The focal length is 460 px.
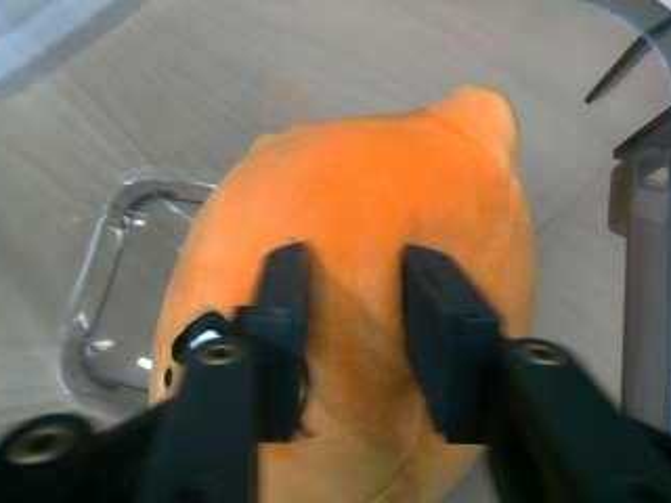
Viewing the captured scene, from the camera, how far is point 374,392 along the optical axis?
0.101 meters

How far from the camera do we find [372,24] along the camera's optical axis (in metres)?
0.268

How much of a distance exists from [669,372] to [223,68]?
25.6cm

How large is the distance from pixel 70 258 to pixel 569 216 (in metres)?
0.260

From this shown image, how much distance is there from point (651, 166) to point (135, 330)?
21.9 centimetres

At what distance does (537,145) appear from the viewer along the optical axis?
241mm

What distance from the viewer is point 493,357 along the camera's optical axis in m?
0.075

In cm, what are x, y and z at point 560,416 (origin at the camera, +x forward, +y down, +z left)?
(5.8, 2.1, -2.8)

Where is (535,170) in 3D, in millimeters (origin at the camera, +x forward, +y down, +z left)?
(237, -41, -102)

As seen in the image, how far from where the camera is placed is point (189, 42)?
0.897 feet

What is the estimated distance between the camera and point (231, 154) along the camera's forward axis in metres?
0.250

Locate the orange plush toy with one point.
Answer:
(376, 179)

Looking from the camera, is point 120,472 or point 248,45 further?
point 248,45

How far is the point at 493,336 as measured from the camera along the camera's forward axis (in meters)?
0.075

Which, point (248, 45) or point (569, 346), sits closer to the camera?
point (569, 346)

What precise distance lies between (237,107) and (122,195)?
0.267 feet

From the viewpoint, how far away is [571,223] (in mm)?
228

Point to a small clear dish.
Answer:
(124, 292)

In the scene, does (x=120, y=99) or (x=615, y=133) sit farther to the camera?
(x=120, y=99)
